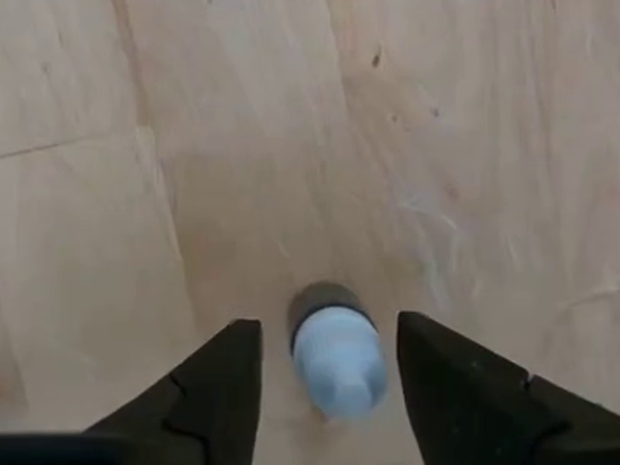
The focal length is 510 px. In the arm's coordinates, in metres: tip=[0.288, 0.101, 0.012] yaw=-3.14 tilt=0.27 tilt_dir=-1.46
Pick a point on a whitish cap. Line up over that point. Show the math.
Whitish cap: at (338, 358)
Going straight down, the gripper lands at: (329, 330)
Offset right in the picture ~ 0.000 m
Offset up in the picture ~ 0.000 m
Picture right, in the arm's axes = (cos(yaw), sin(yaw)) = (cos(-3.14), sin(-3.14)) = (-1.000, -0.002)
Picture up, in the arm's axes = (-sin(yaw), cos(yaw)) = (0.002, -1.000)
Move = offset right * picture right + offset up * picture up = 0.000 * (-1.000, -0.002) + 0.000 * (0.002, -1.000) = (0.000, 0.000) m
Target = tip + move = (0.288, 0.101) + (0.000, 0.000) = (0.288, 0.101) m
Length of the move = sqrt(0.000**2 + 0.000**2) = 0.000 m
Lined up to begin with (within 0.02 m)? 0.000 < 0.02, so yes
